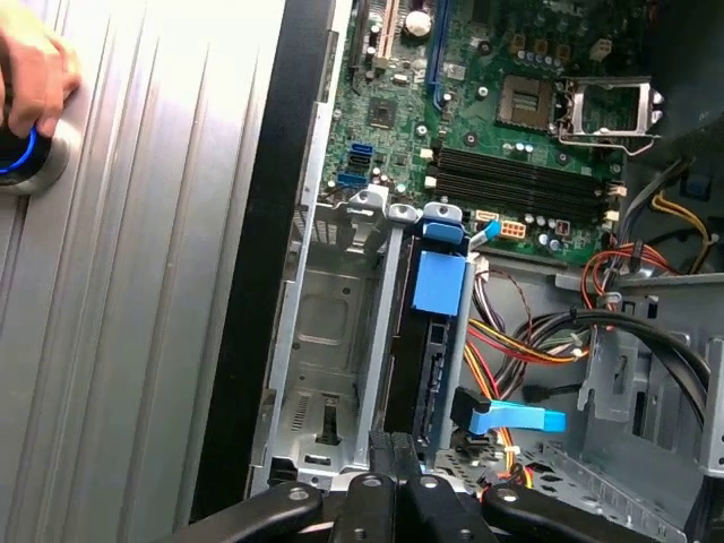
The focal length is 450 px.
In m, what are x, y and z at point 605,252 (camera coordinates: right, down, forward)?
(0.179, -0.018, 0.326)

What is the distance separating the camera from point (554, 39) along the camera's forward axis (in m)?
0.35

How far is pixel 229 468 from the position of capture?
173 mm

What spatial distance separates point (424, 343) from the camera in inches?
7.97

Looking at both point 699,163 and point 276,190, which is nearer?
point 276,190

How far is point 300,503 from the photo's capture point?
0.10m

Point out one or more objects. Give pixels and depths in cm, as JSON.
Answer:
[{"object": "disk", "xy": [436, 362], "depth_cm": 20.2}]

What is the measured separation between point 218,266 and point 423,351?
0.688 ft

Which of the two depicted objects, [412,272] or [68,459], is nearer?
[412,272]

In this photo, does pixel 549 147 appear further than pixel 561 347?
Yes

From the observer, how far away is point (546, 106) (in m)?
0.35

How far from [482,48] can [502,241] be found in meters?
0.15

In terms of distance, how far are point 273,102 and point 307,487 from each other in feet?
0.47

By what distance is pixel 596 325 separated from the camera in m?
0.30

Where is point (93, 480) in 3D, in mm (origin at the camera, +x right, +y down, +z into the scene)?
(-205, 154, 337)

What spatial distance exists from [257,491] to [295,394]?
150 mm

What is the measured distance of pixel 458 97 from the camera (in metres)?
0.35

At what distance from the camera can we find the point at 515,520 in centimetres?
9.9
